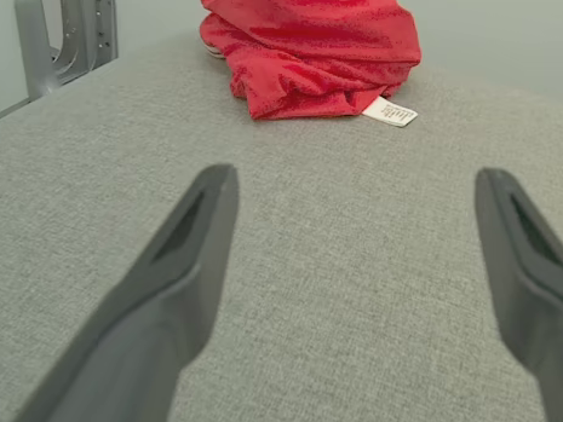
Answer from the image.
Query: distance from camera to point 389,411? (Unit: millimetres)
Result: Roughly 223 millimeters
Query: Which of point 475,287 or point 291,32 is the shorter distance from the camera?
Result: Point 475,287
Query: How far is point 177,29 away from point 279,29? (Unit: millimetres)
Result: Roughly 585 millimeters
Query: distance from camera to point 107,133? (Unit: millimetres)
Result: Roughly 353 millimeters
Query: Where along the depth axis is point 177,29, counting from the camera? (Unit: millimetres)
Result: Roughly 915 millimeters
Query: distance from camera to point 279,29? (Unit: millimetres)
Result: Roughly 377 millimeters
Query: Check: point 98,220 nearer than 600 millimeters to camera? Reply YES or NO.
Result: YES
